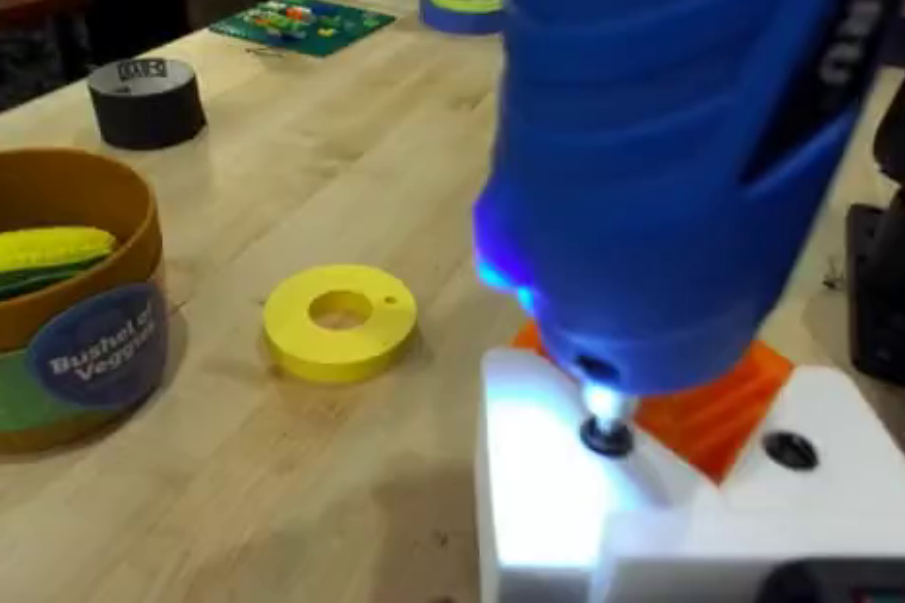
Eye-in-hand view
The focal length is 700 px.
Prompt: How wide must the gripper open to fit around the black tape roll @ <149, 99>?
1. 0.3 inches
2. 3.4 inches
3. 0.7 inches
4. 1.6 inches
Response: 2

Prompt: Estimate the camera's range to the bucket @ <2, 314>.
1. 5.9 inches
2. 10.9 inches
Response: 2

